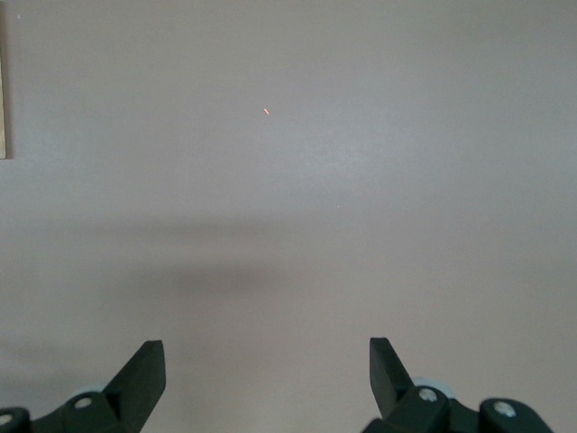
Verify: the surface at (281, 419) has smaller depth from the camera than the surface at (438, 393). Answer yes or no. no
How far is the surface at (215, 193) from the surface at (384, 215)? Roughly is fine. The distance is about 282 millimeters.
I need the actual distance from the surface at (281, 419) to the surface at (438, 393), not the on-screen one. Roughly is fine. About 598 millimeters.
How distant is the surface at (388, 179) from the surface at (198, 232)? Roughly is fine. Best guess: 324 millimeters.
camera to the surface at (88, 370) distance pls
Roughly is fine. 595 millimeters.
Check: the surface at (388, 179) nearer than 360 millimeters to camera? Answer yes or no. no
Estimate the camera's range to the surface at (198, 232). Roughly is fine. Looks like 575 millimeters.
